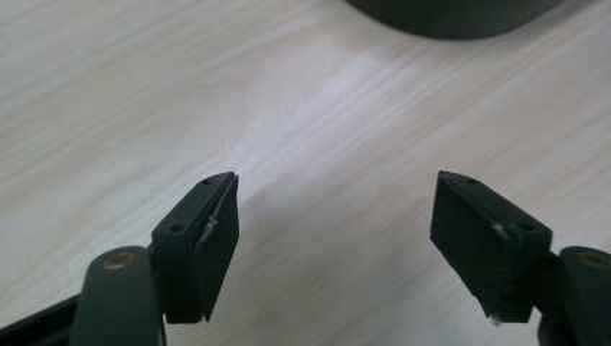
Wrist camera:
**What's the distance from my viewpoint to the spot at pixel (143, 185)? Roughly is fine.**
About 5 in.

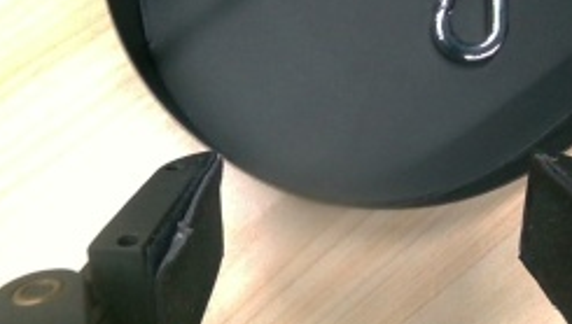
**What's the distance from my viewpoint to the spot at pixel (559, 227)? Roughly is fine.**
About 3 in.

